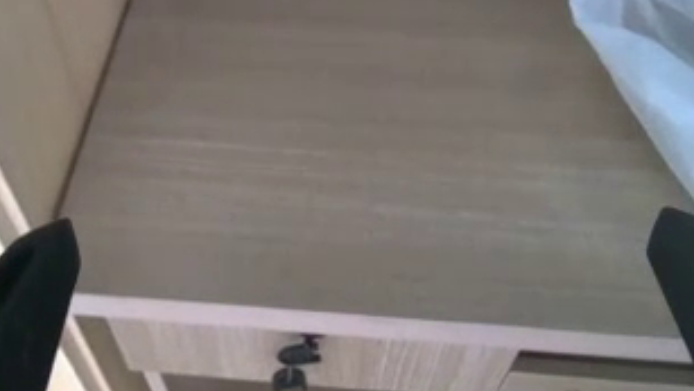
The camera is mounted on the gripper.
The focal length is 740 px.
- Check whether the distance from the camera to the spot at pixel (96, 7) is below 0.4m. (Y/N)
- N.
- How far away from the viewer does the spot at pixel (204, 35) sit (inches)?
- Somewhere near 24.1in.
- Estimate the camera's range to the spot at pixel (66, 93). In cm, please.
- It's 50.8cm away.
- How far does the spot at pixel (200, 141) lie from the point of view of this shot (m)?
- It's 0.542m away.
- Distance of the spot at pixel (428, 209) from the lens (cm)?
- 51.8cm, roughly.
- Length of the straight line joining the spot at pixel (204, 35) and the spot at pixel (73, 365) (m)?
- roughly 0.284m
